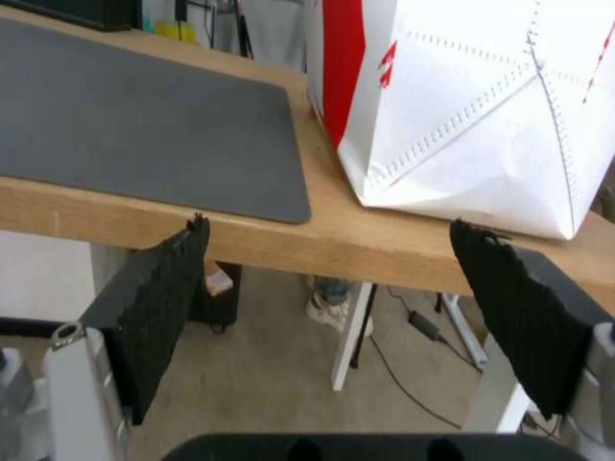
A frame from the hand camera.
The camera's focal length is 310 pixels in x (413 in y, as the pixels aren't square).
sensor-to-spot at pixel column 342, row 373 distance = 1.094 meters
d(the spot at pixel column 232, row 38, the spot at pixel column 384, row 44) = 2.518 meters
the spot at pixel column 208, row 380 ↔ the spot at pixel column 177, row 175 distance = 0.917 meters
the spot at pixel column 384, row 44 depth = 0.211 meters
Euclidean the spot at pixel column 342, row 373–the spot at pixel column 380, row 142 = 0.970 meters
